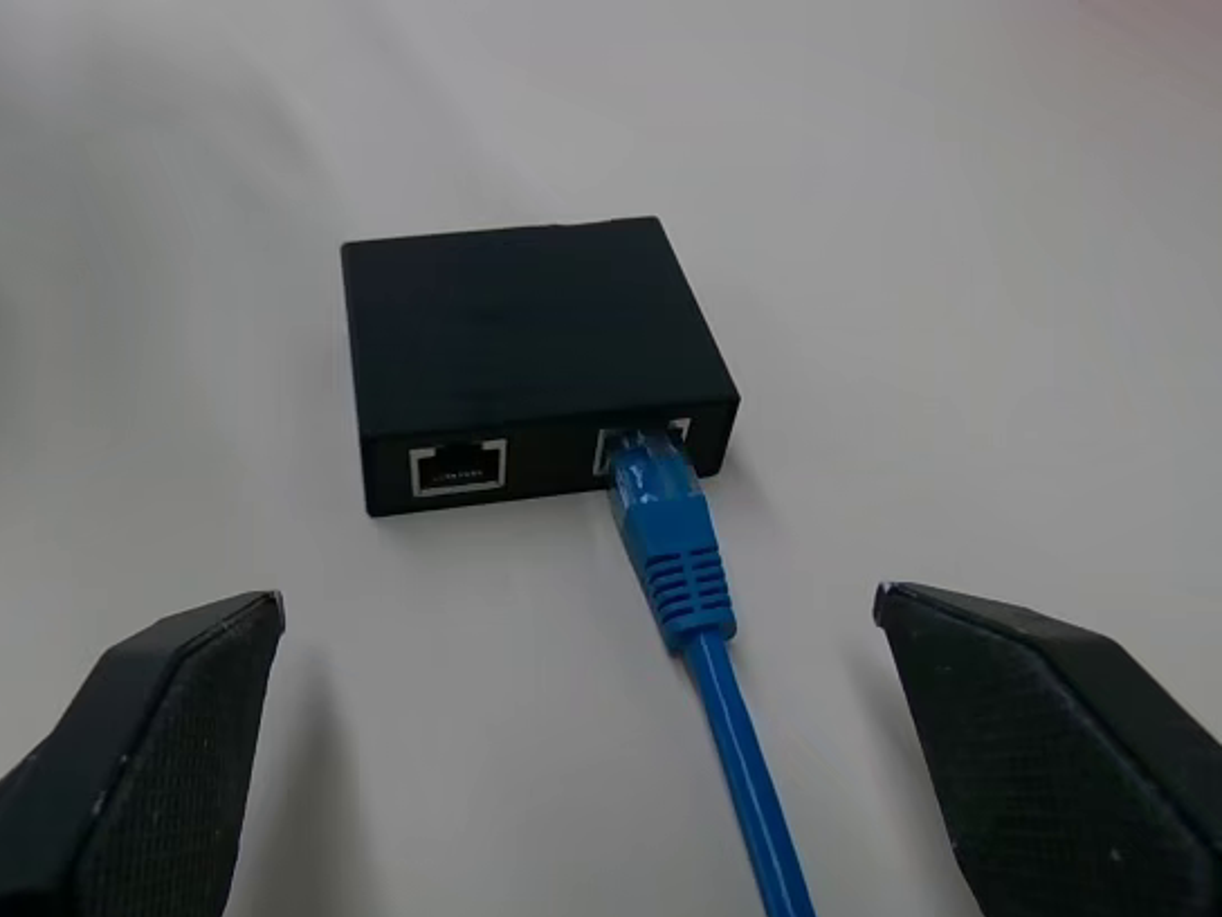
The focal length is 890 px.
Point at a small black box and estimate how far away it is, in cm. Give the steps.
Pixel: (511, 347)
Edges: (356, 380), (716, 343)
Size in pixels = √((716 − 356)² + (380 − 343)²) = 362 px
Actual size ≈ 5.4 cm
Depth = focal length × actual size ÷ size in pixels = 890 × 5.4 ÷ 362 = 13.3 cm
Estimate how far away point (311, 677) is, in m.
0.119
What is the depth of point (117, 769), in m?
0.062
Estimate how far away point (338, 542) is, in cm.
13.4
